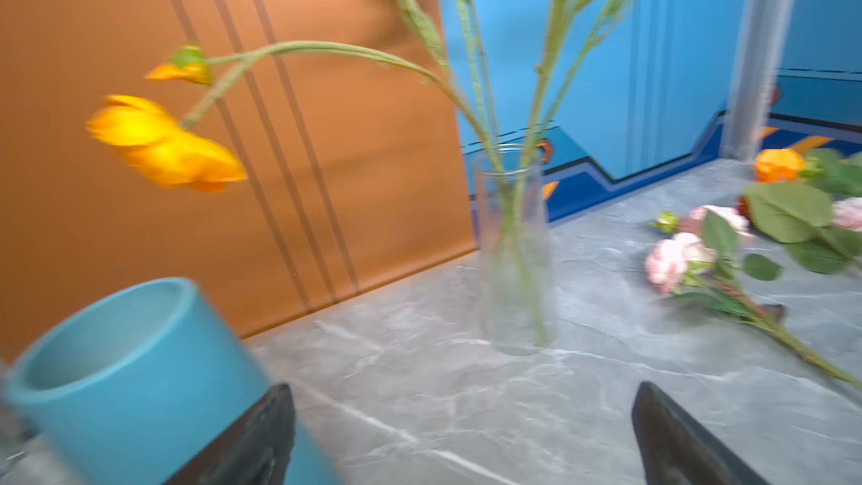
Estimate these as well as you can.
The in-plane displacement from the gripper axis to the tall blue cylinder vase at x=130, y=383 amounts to 14.5 centimeters to the left and 4.6 centimeters down.
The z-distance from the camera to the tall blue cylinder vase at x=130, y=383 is 15.2 centimeters.
